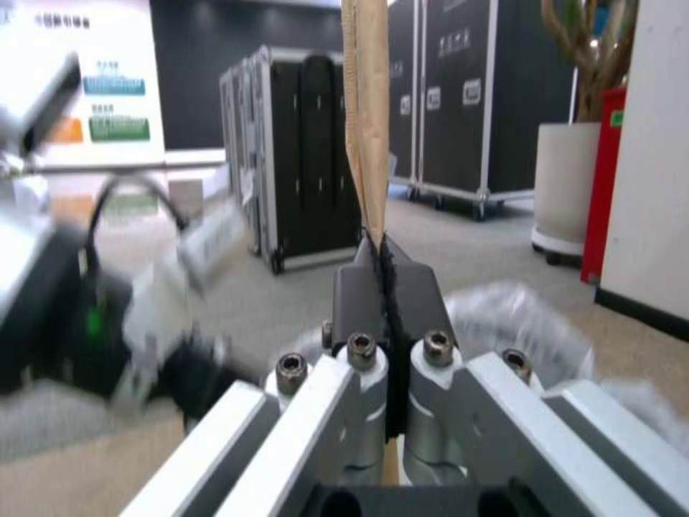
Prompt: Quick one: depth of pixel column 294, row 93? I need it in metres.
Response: It's roughly 1.43 metres from the lens.

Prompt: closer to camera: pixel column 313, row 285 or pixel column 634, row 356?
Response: Pixel column 634, row 356.

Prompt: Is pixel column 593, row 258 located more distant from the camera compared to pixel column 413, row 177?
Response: no

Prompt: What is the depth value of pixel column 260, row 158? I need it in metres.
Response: Approximately 1.48 metres.

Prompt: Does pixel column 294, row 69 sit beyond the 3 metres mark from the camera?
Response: no

